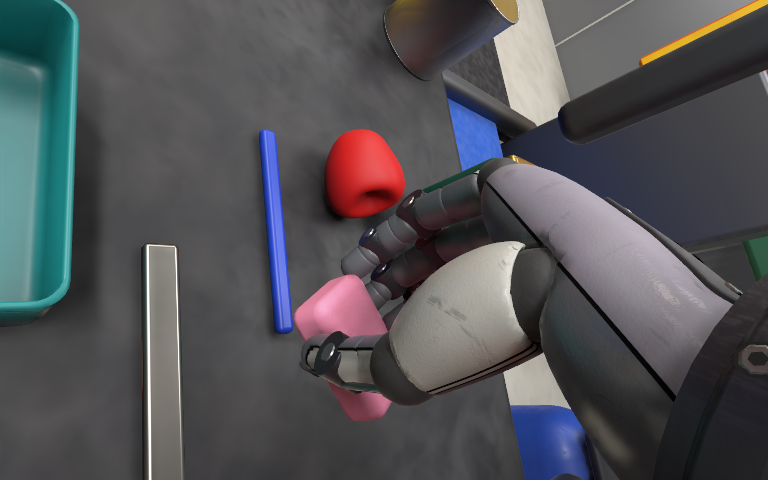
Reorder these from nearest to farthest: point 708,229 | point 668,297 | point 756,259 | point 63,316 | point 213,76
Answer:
1. point 668,297
2. point 63,316
3. point 213,76
4. point 708,229
5. point 756,259

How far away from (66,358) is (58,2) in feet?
0.50

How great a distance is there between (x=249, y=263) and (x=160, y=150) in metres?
0.08

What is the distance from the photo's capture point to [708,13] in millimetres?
3777

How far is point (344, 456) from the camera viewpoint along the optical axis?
0.27 m

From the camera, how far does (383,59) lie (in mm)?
426

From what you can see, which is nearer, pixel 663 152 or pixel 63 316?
pixel 63 316

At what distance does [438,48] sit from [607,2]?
514.4cm

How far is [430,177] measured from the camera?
0.43m

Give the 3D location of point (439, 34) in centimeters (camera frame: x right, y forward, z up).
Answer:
(5.5, 41.3, 20.4)

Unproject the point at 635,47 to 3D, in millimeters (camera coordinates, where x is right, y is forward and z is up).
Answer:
(2529, 4178, 1935)

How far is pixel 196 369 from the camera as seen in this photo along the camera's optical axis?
21.9 cm

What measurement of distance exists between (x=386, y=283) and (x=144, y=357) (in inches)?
4.99

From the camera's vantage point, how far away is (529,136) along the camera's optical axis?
252.3 centimetres

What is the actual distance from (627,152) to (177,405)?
2424 millimetres

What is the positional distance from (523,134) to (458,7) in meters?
2.34

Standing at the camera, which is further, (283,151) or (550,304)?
(283,151)

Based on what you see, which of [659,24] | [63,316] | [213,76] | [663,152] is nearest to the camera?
[63,316]

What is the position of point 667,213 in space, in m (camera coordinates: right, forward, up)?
(1.365, 2.001, 0.128)

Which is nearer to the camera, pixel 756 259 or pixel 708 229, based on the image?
pixel 708 229

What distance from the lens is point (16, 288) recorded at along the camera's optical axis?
175 mm

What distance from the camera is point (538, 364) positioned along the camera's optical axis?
2.46 m

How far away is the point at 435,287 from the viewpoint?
0.09 m
